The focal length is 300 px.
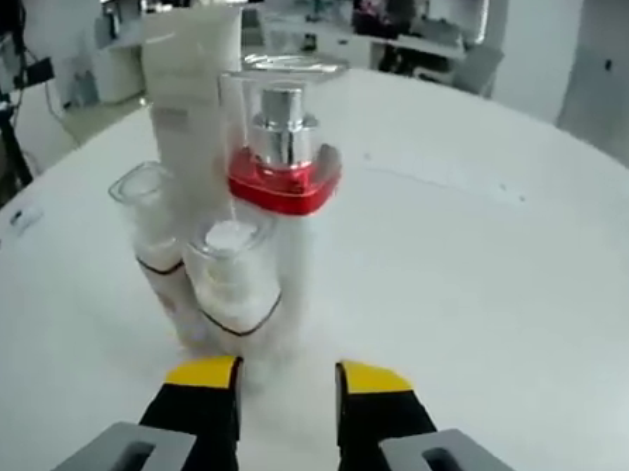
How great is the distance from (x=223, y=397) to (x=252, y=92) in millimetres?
96

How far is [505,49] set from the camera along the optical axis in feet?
5.476

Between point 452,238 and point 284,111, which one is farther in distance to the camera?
point 452,238

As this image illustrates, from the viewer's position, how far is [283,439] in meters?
0.143

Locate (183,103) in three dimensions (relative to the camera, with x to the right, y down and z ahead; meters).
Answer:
(-0.049, -0.050, 0.097)

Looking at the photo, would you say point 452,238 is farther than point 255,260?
Yes

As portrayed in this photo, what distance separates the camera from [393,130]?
1.503 feet

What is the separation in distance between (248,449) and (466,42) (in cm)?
404.0

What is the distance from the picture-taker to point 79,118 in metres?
2.319

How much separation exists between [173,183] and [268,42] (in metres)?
1.813

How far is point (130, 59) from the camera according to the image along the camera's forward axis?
233.3 cm

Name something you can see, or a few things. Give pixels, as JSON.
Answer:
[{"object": "upright red-collared clear pump bottle", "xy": [282, 189]}]

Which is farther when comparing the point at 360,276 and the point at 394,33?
the point at 394,33

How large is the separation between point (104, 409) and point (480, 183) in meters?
0.468

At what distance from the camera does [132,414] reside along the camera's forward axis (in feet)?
0.453

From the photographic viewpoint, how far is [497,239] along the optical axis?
28.0cm

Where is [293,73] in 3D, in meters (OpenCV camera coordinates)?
(-0.006, -0.049, 0.081)

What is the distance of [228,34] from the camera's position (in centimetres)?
7.9
